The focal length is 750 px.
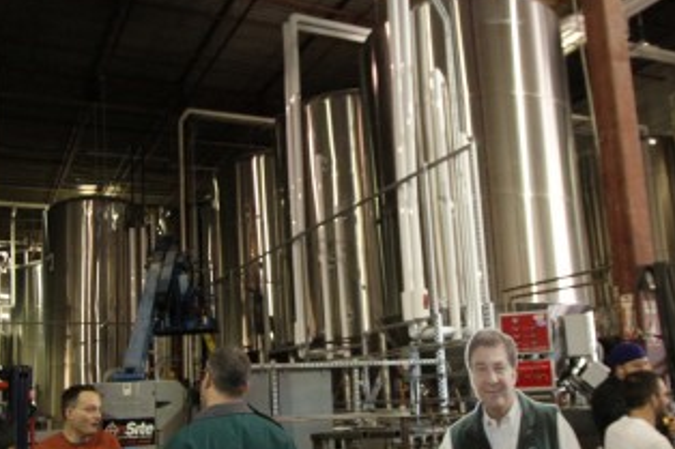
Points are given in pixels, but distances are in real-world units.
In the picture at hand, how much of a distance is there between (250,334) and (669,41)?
8731 mm

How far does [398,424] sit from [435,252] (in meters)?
1.46

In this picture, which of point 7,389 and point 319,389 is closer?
point 319,389

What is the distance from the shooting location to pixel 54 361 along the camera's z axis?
34.4 feet

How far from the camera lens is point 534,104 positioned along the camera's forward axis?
6.83 metres

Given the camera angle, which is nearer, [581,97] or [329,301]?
[329,301]

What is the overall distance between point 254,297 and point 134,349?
2.26m

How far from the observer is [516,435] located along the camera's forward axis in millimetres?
2539

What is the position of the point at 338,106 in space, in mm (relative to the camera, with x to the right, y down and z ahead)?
(-18, -1289, 8568)

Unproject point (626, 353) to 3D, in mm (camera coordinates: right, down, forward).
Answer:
(1638, 753, 4372)

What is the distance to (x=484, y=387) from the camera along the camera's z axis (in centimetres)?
254

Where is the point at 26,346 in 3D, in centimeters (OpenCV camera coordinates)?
(-496, 196, 1142)

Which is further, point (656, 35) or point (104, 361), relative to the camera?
point (656, 35)

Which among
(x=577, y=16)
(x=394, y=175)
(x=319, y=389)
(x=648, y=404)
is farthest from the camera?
(x=577, y=16)

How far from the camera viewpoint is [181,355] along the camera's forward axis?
9941 millimetres

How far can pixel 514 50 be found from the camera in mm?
6925

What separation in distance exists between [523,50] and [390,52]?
117 cm

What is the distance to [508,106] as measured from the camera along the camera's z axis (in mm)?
6733

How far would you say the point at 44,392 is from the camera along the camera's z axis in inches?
415

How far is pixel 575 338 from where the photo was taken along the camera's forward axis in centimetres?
547

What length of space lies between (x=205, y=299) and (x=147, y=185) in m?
9.28

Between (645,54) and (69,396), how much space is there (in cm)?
877

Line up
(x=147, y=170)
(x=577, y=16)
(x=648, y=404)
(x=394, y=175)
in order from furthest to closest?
1. (x=147, y=170)
2. (x=577, y=16)
3. (x=394, y=175)
4. (x=648, y=404)
